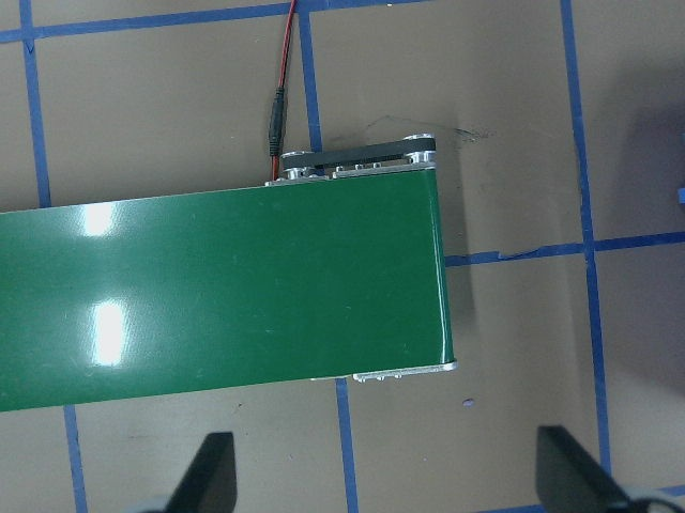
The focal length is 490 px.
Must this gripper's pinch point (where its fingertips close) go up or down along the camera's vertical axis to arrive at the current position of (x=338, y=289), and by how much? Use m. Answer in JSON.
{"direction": "up", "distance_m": 0.033}

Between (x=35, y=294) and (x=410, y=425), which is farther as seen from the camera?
(x=410, y=425)

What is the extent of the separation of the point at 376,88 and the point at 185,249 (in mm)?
218

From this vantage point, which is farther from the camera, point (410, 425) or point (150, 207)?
point (410, 425)

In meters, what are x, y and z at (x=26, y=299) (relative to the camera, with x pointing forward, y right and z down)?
(0.368, -0.241, 0.035)

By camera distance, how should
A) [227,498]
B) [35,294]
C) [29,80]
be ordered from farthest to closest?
1. [29,80]
2. [35,294]
3. [227,498]

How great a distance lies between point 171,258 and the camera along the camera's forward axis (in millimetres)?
373

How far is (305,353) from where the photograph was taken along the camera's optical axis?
1.237 feet

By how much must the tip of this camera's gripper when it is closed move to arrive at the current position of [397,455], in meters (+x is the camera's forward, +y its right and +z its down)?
(0.295, 0.034, 0.126)

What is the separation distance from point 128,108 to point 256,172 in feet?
0.41

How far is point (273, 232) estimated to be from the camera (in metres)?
0.38

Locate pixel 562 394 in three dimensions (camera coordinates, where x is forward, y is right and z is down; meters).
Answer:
(0.459, 0.198, 0.132)

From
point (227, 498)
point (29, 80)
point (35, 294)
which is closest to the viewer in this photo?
point (227, 498)

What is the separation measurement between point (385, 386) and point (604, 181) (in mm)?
275

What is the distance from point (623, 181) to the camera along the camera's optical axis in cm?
45.5

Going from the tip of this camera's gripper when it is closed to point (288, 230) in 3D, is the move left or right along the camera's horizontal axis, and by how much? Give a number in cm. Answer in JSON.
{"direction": "left", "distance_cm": 5.7}

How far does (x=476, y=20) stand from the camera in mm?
444

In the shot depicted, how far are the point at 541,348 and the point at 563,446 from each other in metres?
0.35

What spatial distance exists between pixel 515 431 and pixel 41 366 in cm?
40.3

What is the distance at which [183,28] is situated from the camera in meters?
0.43

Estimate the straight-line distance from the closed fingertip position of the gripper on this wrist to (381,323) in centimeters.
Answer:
22.1

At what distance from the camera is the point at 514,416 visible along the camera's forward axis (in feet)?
1.50

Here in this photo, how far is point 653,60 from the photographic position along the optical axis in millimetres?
452

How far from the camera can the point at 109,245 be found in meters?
0.37

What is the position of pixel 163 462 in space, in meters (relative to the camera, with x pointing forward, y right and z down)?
(0.446, -0.168, 0.189)

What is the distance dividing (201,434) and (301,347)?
15.0 cm

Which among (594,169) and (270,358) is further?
(594,169)
